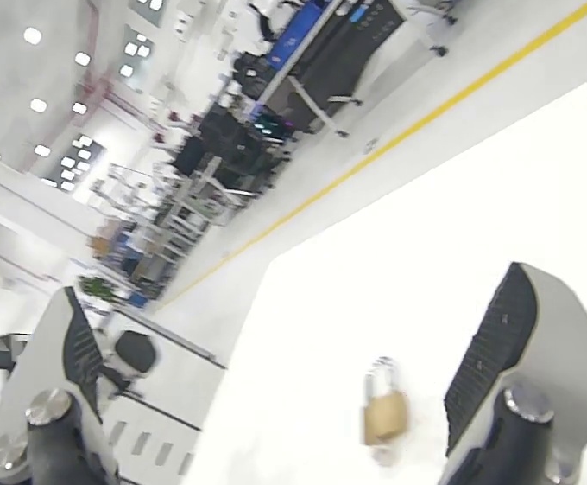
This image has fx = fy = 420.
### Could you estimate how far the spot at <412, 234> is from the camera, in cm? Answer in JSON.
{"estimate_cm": 46.5}

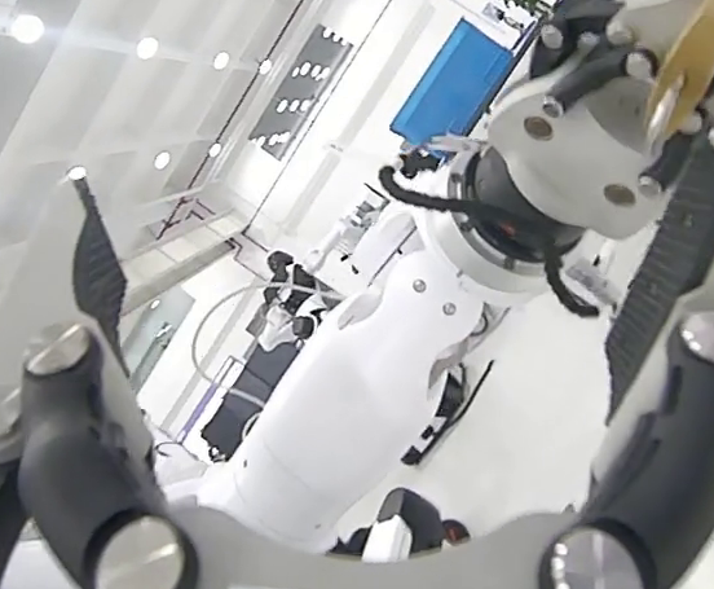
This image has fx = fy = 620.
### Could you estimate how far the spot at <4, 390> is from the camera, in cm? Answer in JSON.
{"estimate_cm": 8.8}

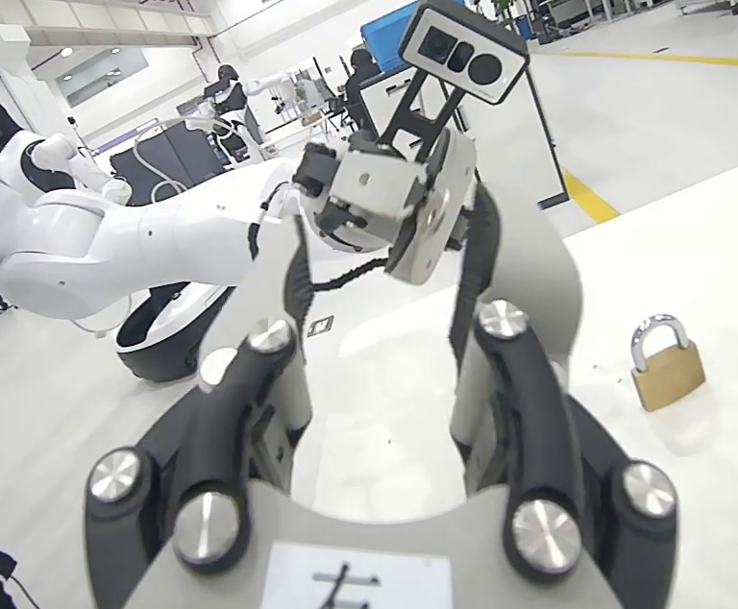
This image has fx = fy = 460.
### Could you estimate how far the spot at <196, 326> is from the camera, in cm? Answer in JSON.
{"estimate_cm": 246.9}

